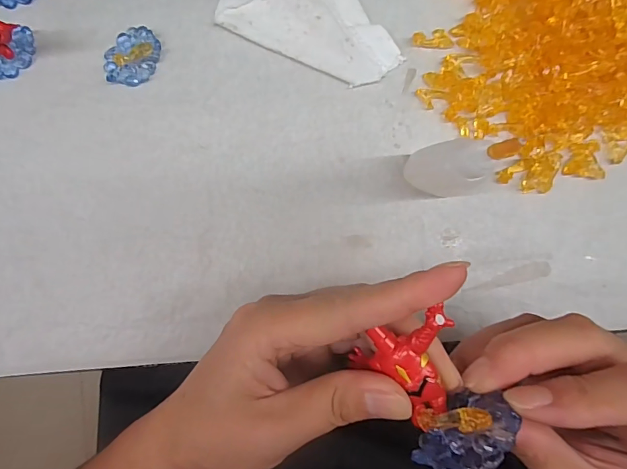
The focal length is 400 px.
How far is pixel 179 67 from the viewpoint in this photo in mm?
229

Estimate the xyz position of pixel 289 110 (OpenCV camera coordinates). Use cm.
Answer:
(-1.5, -7.4, 23.4)

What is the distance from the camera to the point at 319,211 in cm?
23.6

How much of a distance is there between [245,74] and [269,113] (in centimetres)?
2.8

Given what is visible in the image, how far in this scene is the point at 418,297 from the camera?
0.446 ft

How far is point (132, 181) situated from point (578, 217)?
25.9 cm

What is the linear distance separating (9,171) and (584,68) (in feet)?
1.082

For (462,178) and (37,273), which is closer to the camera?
(462,178)

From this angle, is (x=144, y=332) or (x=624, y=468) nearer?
(x=624, y=468)

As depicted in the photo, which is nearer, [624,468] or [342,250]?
[624,468]

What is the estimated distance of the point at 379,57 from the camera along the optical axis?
235 mm

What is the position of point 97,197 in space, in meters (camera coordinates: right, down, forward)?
(-0.130, -0.022, 0.225)

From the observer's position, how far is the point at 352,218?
0.779ft

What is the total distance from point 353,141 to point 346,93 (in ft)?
0.094

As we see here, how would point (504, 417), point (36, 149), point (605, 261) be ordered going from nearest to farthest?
1. point (504, 417)
2. point (36, 149)
3. point (605, 261)

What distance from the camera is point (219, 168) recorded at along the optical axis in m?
0.232

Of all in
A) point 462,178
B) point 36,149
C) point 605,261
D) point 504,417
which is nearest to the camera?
point 504,417

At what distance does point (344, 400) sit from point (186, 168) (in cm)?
15.5

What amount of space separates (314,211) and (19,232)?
0.582ft

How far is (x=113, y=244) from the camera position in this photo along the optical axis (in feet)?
0.746

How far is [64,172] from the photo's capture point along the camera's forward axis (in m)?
0.223

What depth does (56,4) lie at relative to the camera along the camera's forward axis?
0.725ft

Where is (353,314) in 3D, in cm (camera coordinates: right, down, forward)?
(1.3, 2.7, 13.9)
